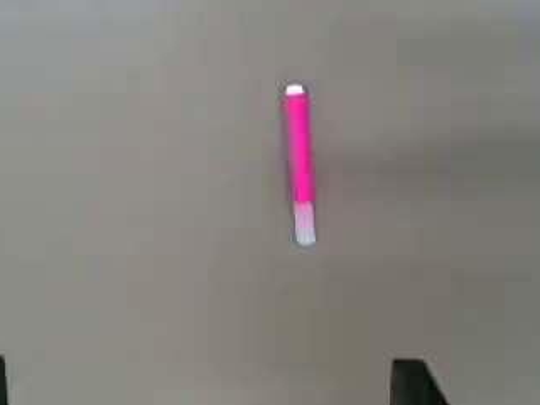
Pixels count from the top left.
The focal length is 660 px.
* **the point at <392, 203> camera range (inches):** 22.0
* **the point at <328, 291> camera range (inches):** 22.9
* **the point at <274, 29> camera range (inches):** 20.3
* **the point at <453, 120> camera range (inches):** 21.2
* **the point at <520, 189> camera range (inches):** 22.0
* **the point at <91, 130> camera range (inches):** 21.1
